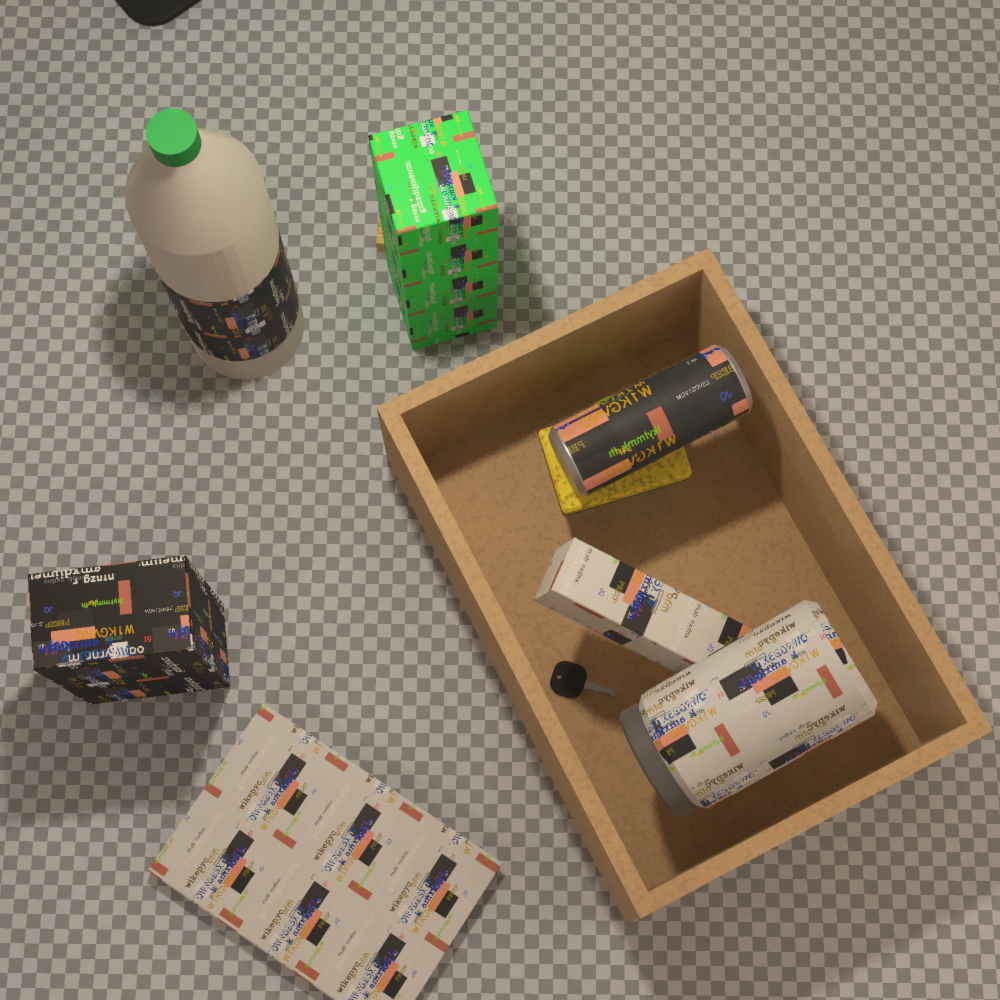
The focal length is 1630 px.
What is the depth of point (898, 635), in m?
1.109
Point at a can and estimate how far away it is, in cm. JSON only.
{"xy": [651, 419], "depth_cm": 109.1}
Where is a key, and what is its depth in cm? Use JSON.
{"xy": [574, 681], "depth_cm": 117.8}
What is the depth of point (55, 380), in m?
1.243
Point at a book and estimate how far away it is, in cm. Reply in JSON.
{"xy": [324, 865], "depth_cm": 113.6}
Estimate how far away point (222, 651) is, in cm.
116.3
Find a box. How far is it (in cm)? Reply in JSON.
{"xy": [128, 630], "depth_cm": 103.4}
